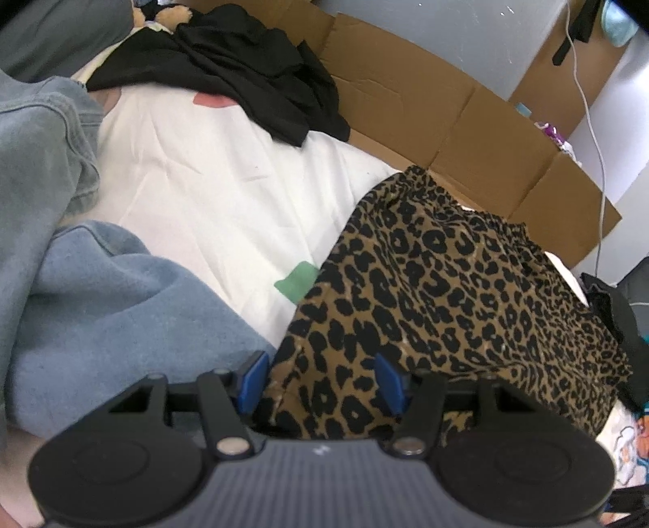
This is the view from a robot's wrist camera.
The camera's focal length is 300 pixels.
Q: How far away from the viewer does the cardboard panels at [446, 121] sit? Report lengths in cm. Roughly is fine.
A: 47 cm.
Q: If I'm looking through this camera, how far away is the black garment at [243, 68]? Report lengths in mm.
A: 323 mm.
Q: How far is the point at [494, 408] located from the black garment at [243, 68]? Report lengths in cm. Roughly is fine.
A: 44 cm.
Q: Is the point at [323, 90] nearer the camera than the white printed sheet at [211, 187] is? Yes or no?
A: No.
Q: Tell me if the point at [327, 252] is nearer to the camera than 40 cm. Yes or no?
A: Yes.
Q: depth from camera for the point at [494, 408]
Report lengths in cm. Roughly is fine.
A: 7 cm.
